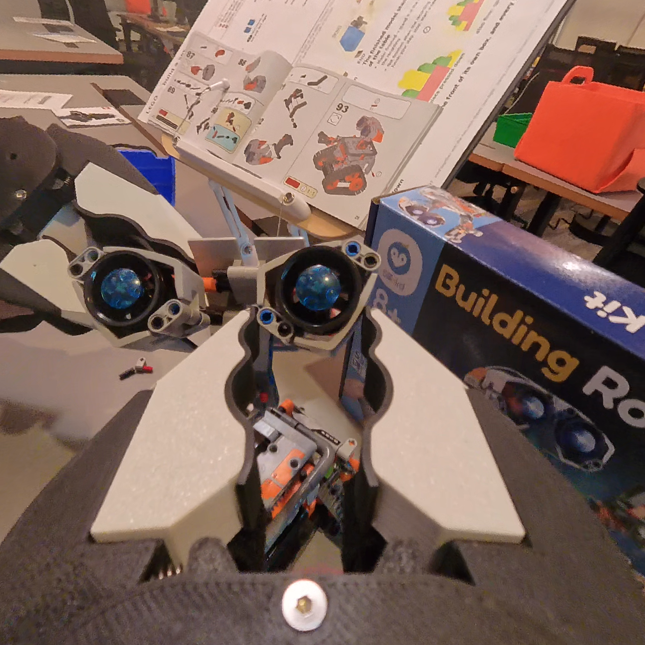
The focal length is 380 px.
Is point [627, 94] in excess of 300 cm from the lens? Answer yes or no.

no

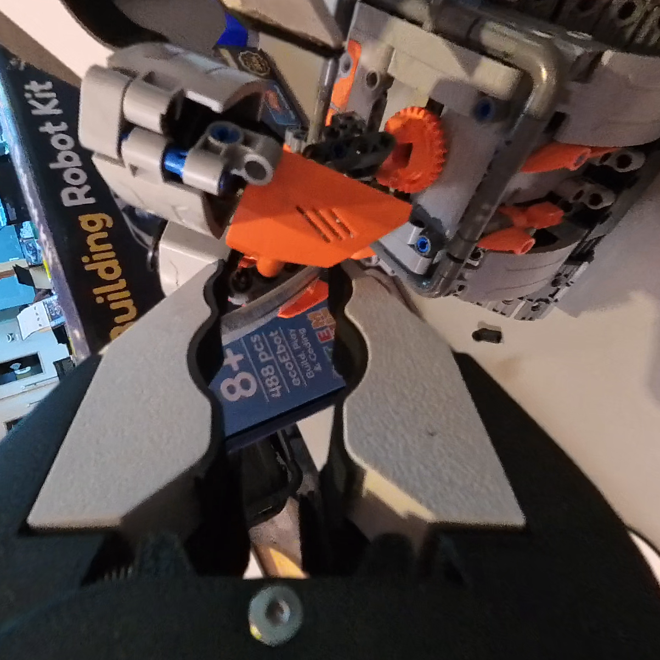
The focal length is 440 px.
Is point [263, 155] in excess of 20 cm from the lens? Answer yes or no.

no

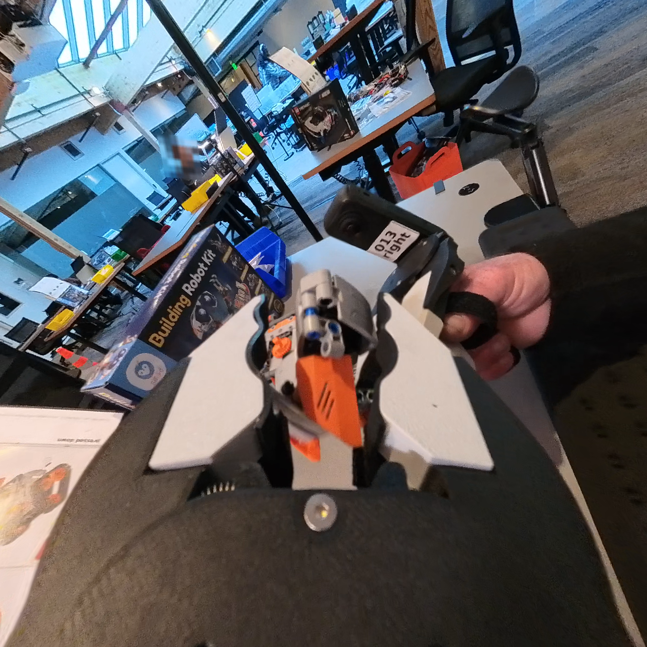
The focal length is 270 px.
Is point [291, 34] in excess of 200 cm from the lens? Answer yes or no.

yes

